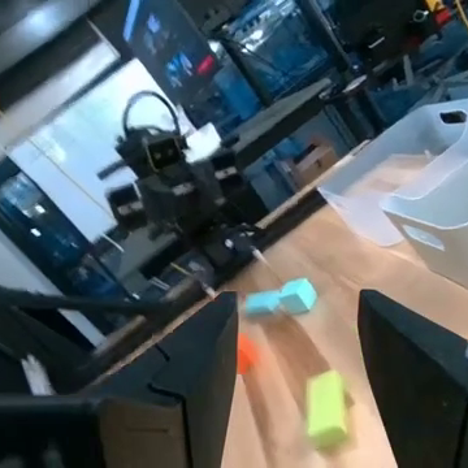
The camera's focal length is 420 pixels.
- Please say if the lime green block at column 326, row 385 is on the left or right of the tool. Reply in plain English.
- Relative to the gripper, the lime green block at column 326, row 385 is on the right.
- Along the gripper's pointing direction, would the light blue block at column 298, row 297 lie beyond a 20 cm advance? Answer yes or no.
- Yes.
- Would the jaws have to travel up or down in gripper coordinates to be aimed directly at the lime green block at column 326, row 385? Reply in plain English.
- In the tool frame, pointing straight at the lime green block at column 326, row 385 requires the gripper to move down.
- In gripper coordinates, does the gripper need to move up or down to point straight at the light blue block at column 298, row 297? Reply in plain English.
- To aim directly at the light blue block at column 298, row 297, the end effector must shift, in its own frame, down.
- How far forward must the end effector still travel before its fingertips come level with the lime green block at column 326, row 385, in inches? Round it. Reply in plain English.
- In the pointing direction, the distance still to close between the jaws and the lime green block at column 326, row 385 is 8 in.
